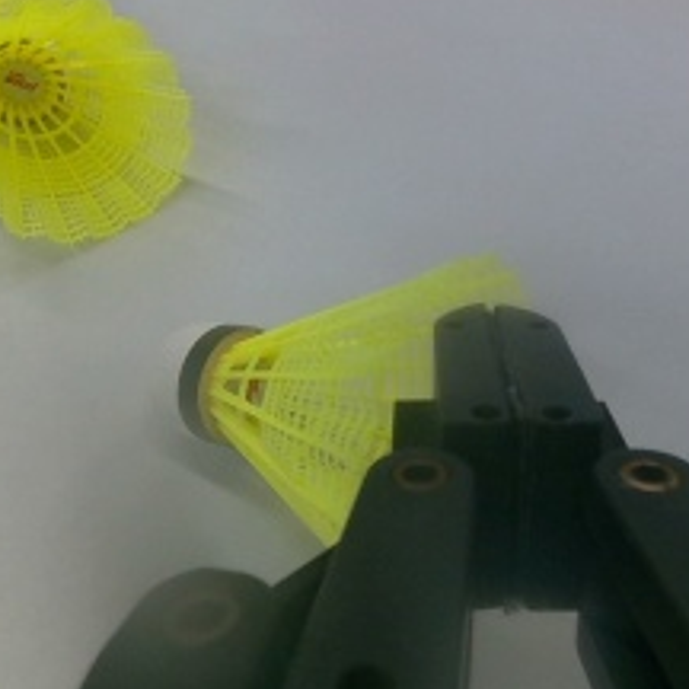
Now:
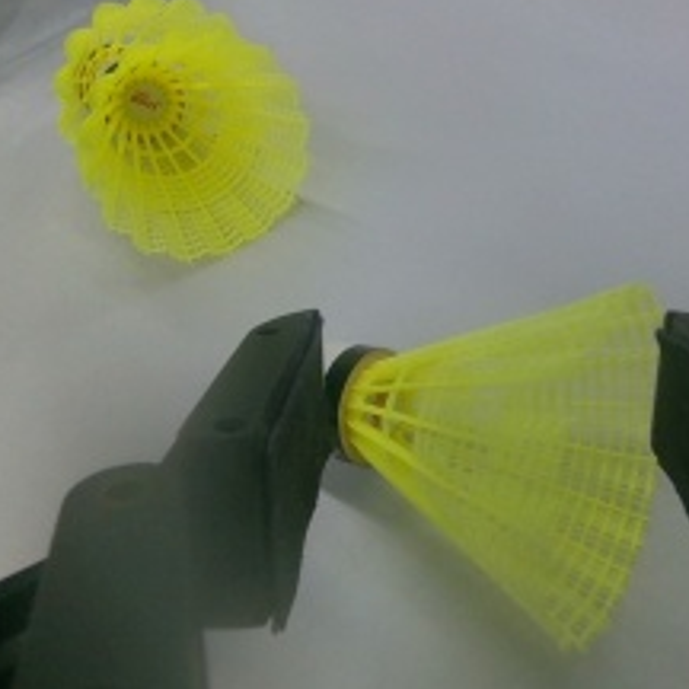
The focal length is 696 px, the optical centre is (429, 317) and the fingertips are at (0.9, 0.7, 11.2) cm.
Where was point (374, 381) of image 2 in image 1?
[234, 359]
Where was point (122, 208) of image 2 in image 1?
out of view
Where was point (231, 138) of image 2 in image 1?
[114, 119]
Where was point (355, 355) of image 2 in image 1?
[218, 335]
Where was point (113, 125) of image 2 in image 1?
out of view
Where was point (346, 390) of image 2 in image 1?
[206, 369]
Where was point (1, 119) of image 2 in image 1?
out of view
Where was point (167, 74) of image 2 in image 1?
[42, 54]
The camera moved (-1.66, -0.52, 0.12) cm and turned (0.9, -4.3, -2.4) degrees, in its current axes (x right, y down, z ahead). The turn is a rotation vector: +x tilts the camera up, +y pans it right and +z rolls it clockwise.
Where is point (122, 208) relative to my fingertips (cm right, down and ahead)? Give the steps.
In image 1: out of view, so can't triangulate
Estimated depth ≈ 19.7 cm
Right of the camera = (x - centre x) * depth / focal length = (122 - 429) * 19.7 / 696 = -8.7 cm
Down from the camera = (y - centre y) * depth / focal length = (208 - 317) * 19.7 / 696 = -3.1 cm
Offset = (right, down, depth) - fingertips = (-8.7, -3.1, 19.7) - (0.9, 0.7, 11.2) = (-9.6, -3.8, 8.5) cm
Would the fingertips close on that exact spot? no
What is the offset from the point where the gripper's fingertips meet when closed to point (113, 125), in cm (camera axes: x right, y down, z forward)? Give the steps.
In image 1: out of view, so can't triangulate
Estimated depth ≈ 21.2 cm
Right of the camera = (x - centre x) * depth / focal length = (113 - 429) * 21.2 / 696 = -9.6 cm
Down from the camera = (y - centre y) * depth / focal length = (125 - 317) * 21.2 / 696 = -5.8 cm
Offset = (right, down, depth) - fingertips = (-9.6, -5.8, 21.2) - (0.9, 0.7, 11.2) = (-10.5, -6.5, 10.0) cm
Would the fingertips close on that exact spot? no
